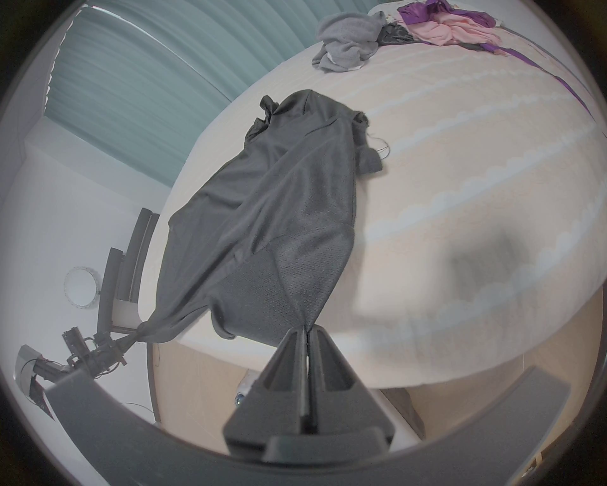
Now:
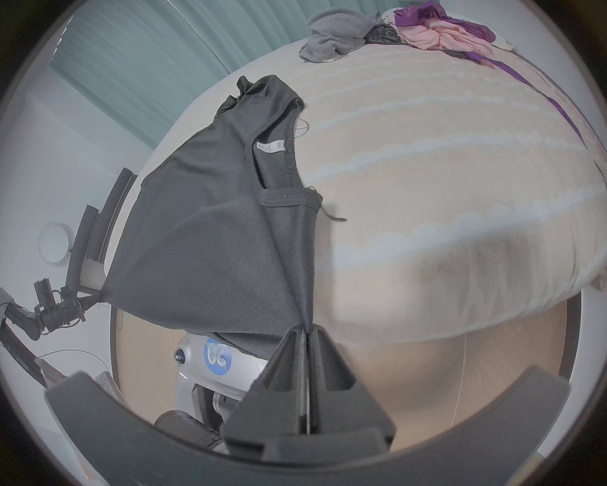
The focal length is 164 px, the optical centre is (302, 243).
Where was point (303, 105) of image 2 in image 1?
[367, 120]
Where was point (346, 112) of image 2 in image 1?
[425, 127]
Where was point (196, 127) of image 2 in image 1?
[220, 158]
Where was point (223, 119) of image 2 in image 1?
[259, 144]
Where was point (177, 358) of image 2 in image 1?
[237, 403]
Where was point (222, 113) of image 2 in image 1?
[252, 138]
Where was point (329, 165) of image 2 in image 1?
[445, 194]
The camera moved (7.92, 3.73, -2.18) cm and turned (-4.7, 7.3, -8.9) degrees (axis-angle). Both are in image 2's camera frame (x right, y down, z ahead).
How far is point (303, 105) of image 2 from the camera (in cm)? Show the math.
Match in image 1: (367, 120)
Lens distortion: too large to triangulate
Depth by eye ~ 18.1 cm
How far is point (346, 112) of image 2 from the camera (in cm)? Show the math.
Match in image 1: (425, 127)
Lens distortion: too large to triangulate
Depth by eye ~ 15.0 cm
